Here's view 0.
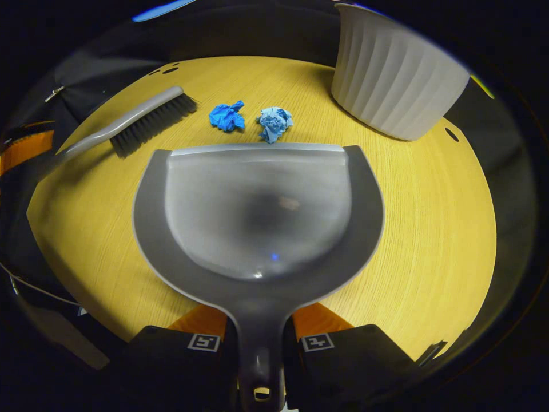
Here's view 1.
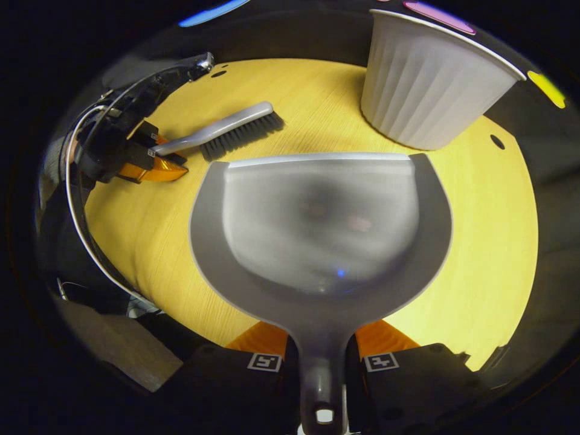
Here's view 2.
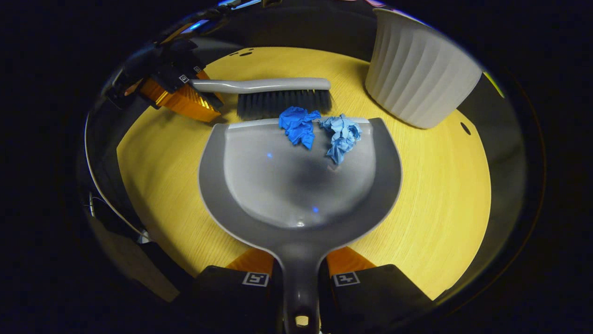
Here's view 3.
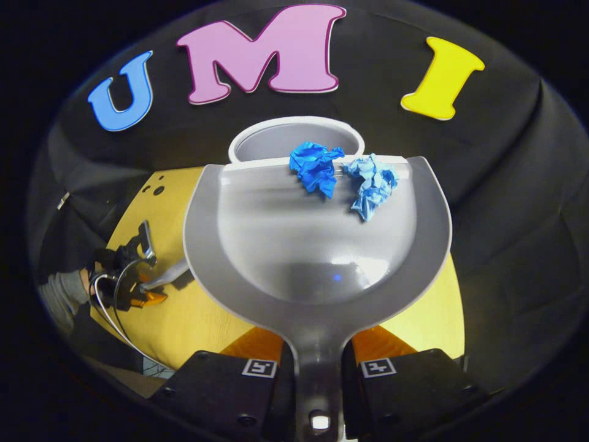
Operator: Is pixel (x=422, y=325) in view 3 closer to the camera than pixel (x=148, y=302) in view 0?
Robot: nope
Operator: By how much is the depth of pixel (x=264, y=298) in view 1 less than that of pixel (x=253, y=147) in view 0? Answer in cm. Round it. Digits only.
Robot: 4
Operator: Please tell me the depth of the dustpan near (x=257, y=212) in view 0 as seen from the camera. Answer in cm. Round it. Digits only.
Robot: 17
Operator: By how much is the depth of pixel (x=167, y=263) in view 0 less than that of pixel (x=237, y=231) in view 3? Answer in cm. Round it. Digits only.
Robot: 6
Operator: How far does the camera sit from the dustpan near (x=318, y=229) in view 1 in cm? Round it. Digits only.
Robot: 16
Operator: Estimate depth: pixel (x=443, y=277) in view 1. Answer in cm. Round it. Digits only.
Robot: 17
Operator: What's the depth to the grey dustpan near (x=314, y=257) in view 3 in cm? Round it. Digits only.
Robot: 16
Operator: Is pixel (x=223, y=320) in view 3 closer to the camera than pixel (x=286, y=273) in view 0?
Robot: nope
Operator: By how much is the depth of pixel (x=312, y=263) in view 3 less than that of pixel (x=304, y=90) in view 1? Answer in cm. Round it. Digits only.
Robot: 16
